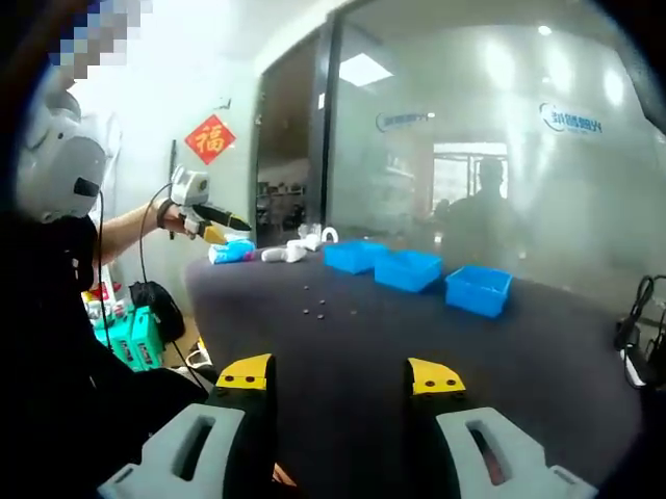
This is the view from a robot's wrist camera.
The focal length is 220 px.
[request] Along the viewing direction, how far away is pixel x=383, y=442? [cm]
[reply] 12.6 cm from the camera.
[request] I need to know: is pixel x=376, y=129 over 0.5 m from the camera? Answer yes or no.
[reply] yes
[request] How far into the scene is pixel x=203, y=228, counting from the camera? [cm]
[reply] Somewhere near 32.4 cm.
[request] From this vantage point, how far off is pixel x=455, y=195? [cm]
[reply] 63.2 cm.
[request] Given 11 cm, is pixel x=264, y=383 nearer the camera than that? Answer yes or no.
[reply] yes
